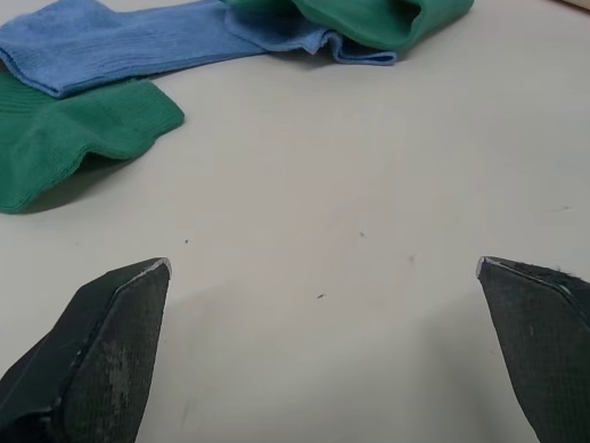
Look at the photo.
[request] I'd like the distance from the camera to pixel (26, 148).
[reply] 0.146 m
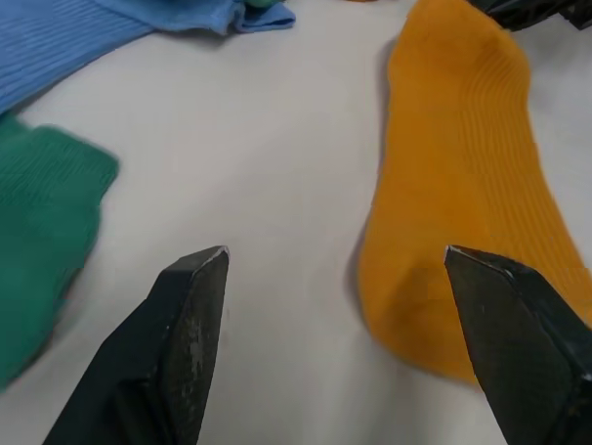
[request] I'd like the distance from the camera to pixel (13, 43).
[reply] 0.140 m
